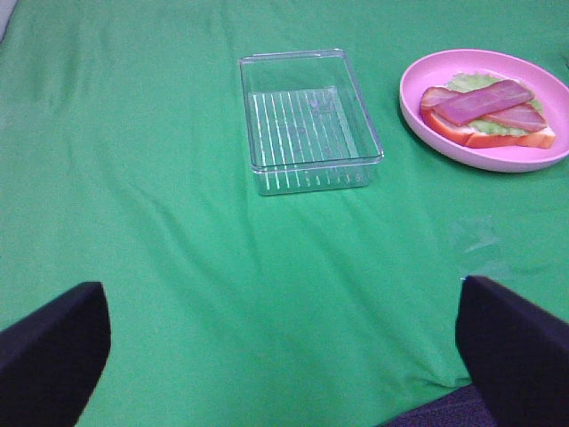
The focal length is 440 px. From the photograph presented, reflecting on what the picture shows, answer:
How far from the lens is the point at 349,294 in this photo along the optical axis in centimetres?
39.1

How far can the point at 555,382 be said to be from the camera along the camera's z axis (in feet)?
0.27

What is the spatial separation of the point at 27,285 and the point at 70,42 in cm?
39.3

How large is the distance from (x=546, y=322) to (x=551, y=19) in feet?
2.52

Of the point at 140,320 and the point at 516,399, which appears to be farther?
the point at 140,320

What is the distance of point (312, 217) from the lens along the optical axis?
0.45 meters

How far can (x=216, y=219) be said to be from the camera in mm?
441

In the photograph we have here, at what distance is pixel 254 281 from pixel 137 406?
5.24 inches

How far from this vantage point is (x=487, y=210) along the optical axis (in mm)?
454

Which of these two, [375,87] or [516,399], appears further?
[375,87]

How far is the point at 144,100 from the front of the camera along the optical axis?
0.56m

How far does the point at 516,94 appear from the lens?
53.2 centimetres

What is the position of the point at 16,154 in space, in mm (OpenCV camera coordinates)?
(-297, -44, 495)

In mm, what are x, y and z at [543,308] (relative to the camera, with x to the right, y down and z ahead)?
(228, 100, 387)

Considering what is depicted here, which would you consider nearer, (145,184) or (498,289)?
(498,289)

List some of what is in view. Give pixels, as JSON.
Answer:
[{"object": "empty clear tray", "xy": [307, 124]}]

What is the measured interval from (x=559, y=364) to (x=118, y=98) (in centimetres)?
56.6

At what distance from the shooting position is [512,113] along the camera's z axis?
507 millimetres
